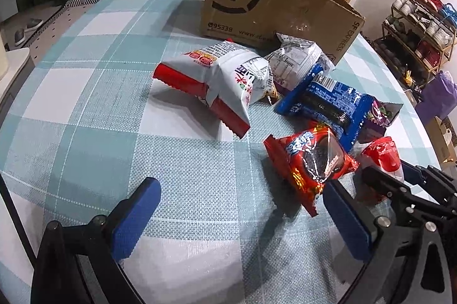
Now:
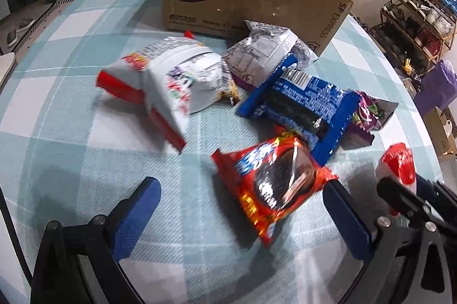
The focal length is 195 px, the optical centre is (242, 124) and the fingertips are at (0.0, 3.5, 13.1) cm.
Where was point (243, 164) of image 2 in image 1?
[293, 146]
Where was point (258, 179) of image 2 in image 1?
[304, 158]
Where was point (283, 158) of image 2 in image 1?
[321, 143]
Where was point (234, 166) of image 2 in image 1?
[286, 149]
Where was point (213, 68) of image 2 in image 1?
[264, 70]
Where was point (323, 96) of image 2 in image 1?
[346, 97]
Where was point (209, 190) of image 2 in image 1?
[259, 172]
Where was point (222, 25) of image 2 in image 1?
[255, 36]
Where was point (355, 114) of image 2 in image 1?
[370, 112]
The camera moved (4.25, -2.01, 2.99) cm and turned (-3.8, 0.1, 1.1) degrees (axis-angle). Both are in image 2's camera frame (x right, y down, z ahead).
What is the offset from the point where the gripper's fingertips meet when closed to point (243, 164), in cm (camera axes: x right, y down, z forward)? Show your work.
In image 1: (293, 146)
Lens distortion: small
With the camera's turn undone = (293, 146) rotated by (3.8, -0.1, -1.1) degrees = (293, 132)
Shift in x = 293 - 243 = 50 px
Pixels from centre = 293 - 242 = 51 px
Depth = (focal length · move right - pixels from centre · move ahead) / shift = (195 · 4.25 - 51 · 2.99) / 50 = (828.75 - 152.49) / 50 = 676.26 / 50 = 13.5 cm
Right of the camera = (x - centre x) · depth / focal length = (243 - 242) · 13.5 / 195 = 0.1 cm
Down from the camera = (y - centre y) · depth / focal length = (164 - 124) · 13.5 / 195 = 2.8 cm
Offset = (right, down, depth) - fingertips = (0.1, 2.8, 13.5) - (0.0, 3.5, 13.1) = (0.1, -0.7, 0.4) cm
Would the fingertips close on that exact spot? maybe
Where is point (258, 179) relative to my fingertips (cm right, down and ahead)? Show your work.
In image 1: (304, 158)
Lens distortion: too large to triangulate
Depth ≈ 12.9 cm
Right of the camera ≈ 1.1 cm
Down from the camera ≈ 3.8 cm
Offset = (right, down, depth) - fingertips = (1.1, 3.8, 12.9) - (0.0, 3.5, 13.1) = (1.1, 0.3, -0.2) cm
Would the fingertips close on that exact spot? yes
